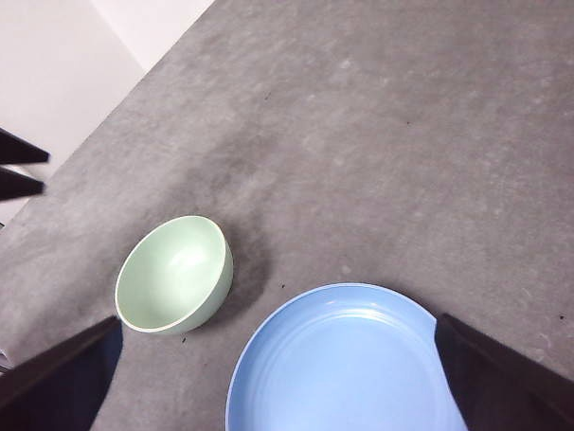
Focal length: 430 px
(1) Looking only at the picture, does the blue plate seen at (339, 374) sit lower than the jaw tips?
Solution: Yes.
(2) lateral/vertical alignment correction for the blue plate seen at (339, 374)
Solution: Roughly 0.052 metres to the right and 0.178 metres down.
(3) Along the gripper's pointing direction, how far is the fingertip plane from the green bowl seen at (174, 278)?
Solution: About 0.345 metres along the axis.
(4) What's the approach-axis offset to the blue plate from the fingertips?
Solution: 0.190 metres ahead.
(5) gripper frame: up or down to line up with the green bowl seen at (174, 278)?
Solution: To aim directly at the green bowl seen at (174, 278), the end effector must shift, in its own frame, down.
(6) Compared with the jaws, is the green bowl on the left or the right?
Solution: Going by the photo, left.
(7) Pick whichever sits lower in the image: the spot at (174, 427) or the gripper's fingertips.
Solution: The spot at (174, 427) is lower in the image.
